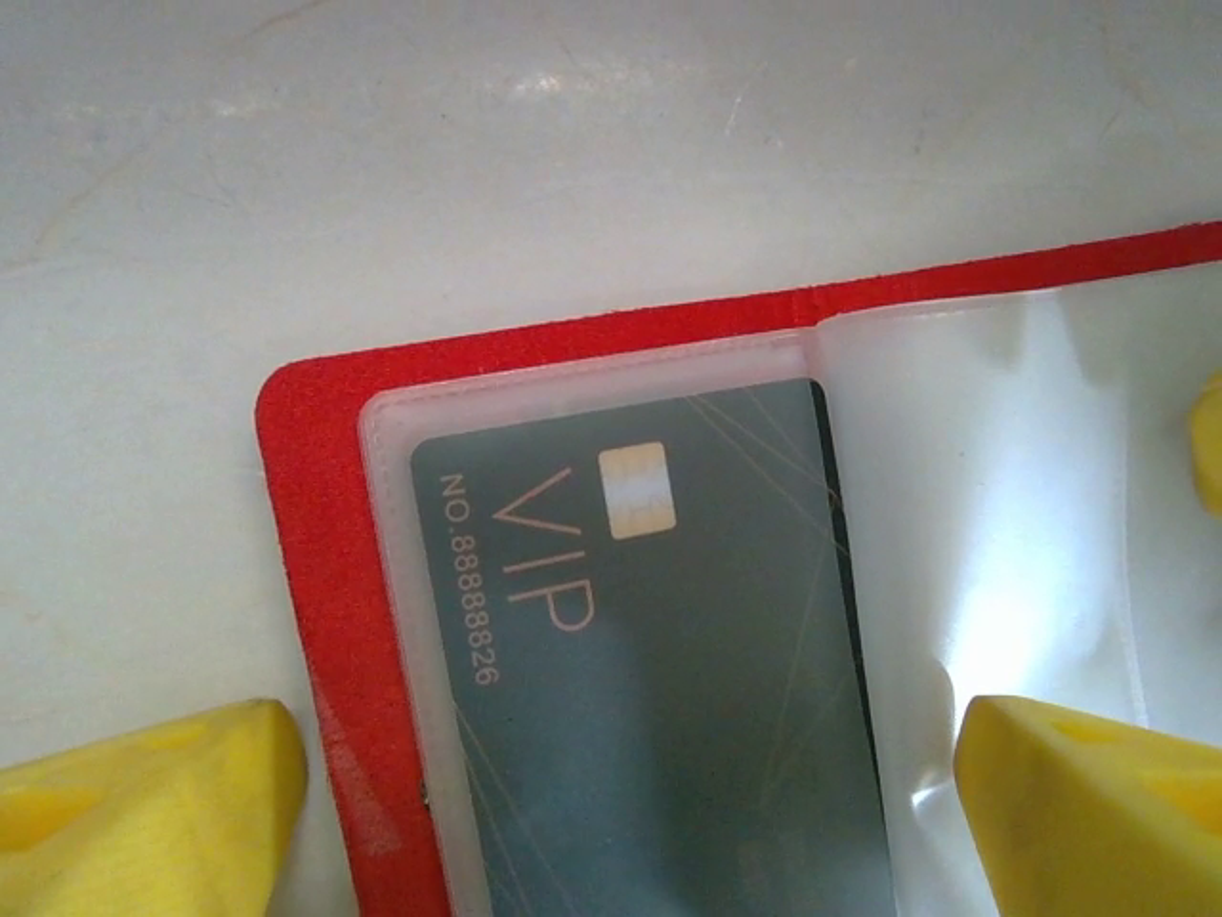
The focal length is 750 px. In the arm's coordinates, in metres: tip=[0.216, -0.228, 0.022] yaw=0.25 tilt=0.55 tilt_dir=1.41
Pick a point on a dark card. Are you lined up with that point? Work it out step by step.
Dark card: at (638, 564)
Spot straight below the gripper: (624, 736)
Error right in the picture ≈ 0.002 m
Error up in the picture ≈ 0.022 m
Picture right, in the arm's axes = (cos(yaw), sin(yaw)) = (cos(0.25), sin(0.25)) = (0.969, 0.247)
Picture up, in the arm's axes = (-sin(yaw), cos(yaw)) = (-0.247, 0.969)
Move = error right × picture right + error up × picture up = 0.002 × (0.969, 0.247) + 0.022 × (-0.247, 0.969) = (-0.003, 0.022) m
New position = tip + move = (0.216, -0.228) + (-0.003, 0.022) = (0.213, -0.206) m
Distance to move = √((-0.003)² + 0.022²) = 0.022 m
Lined up (within 0.02 m)? 0.022 ≥ 0.02, so no
